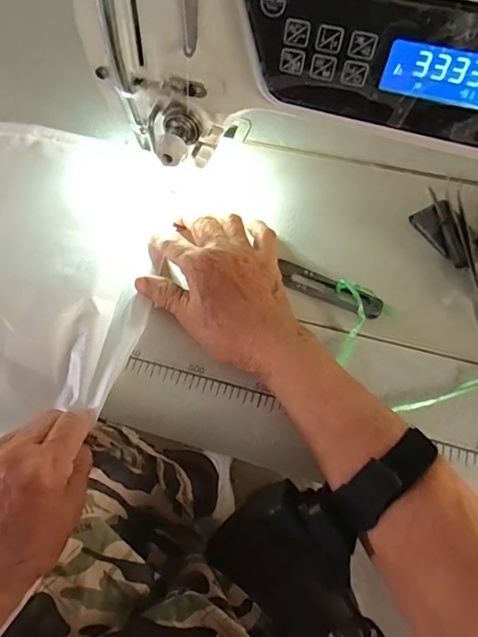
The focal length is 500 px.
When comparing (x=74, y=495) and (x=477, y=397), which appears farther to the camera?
(x=477, y=397)

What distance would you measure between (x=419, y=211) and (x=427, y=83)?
18.4 cm

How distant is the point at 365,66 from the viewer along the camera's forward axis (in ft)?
0.861

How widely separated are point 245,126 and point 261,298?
0.216 m

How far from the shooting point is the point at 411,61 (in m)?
0.261

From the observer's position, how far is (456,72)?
10.25 inches

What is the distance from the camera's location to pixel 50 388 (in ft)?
1.147

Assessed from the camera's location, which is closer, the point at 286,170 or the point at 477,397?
the point at 477,397

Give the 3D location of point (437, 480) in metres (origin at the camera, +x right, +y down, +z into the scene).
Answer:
(0.107, 0.090, 0.281)

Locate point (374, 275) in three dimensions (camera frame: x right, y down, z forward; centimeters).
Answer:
(10.5, -3.3, 41.5)

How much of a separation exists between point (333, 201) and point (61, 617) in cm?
43.4

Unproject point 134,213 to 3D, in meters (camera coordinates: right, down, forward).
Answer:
(-0.087, -0.086, 0.417)

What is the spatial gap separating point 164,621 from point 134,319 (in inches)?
10.42

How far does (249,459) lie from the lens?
13.84 inches

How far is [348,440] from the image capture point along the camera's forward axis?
29.7 centimetres

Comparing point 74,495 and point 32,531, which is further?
point 74,495

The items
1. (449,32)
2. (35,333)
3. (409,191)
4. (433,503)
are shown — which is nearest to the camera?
(449,32)

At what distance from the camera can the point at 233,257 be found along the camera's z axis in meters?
0.366

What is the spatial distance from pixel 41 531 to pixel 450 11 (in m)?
0.319

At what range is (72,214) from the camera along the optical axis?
400 mm

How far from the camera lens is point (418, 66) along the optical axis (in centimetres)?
26.2

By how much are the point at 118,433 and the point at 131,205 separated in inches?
14.16

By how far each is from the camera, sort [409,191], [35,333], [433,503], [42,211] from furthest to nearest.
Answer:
1. [409,191]
2. [42,211]
3. [35,333]
4. [433,503]
